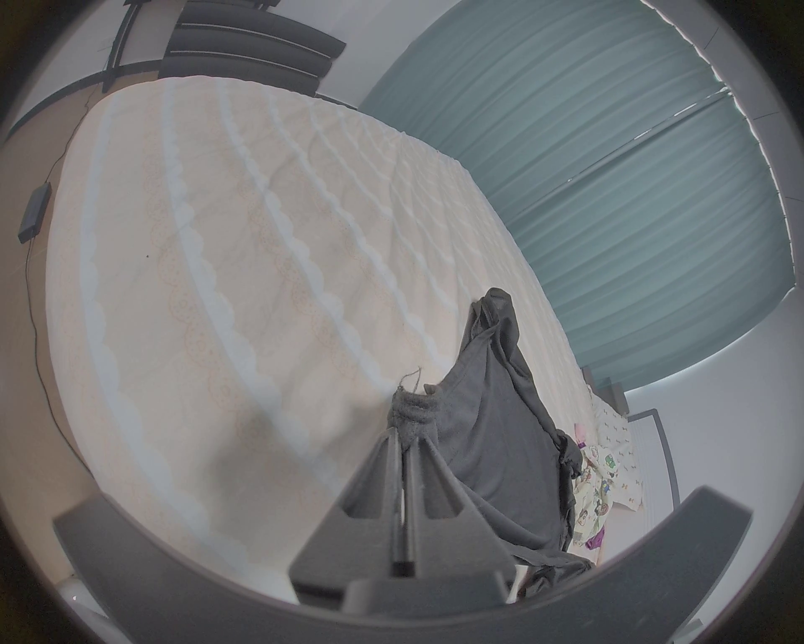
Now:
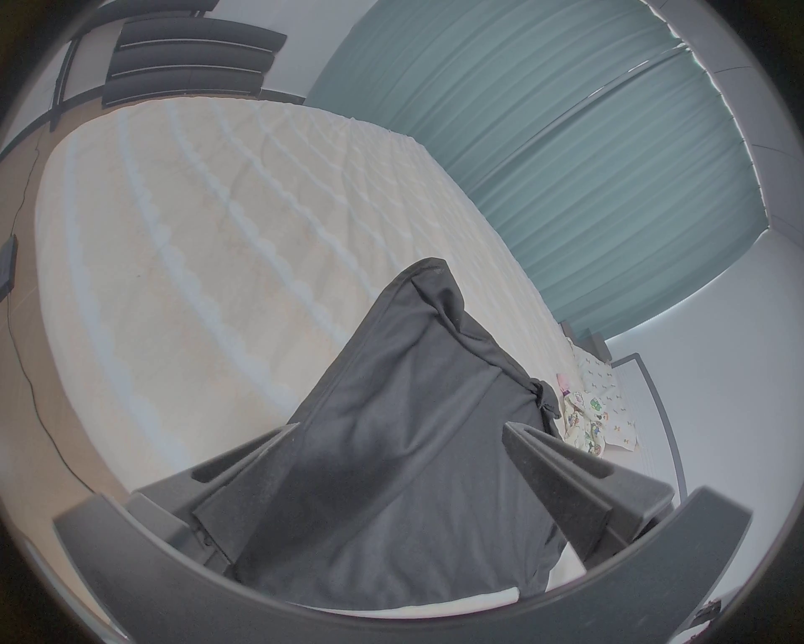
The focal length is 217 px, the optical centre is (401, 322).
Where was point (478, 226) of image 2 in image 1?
[514, 259]
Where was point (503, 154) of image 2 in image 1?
[545, 188]
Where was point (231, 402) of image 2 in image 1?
[228, 427]
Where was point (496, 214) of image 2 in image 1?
[530, 249]
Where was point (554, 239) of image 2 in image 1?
[587, 281]
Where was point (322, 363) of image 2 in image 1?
[343, 394]
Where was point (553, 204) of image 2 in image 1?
[590, 245]
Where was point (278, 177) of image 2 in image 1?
[323, 176]
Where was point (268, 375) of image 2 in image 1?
[277, 401]
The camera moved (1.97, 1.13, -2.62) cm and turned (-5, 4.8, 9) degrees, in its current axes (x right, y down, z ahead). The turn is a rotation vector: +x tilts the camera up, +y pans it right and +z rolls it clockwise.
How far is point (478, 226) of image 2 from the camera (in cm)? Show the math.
In image 1: (514, 259)
Lens distortion: too large to triangulate
Depth by eye ≈ 83.5 cm
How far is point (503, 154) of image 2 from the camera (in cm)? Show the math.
In image 1: (545, 188)
Lens distortion: too large to triangulate
Depth by eye ≈ 111.7 cm
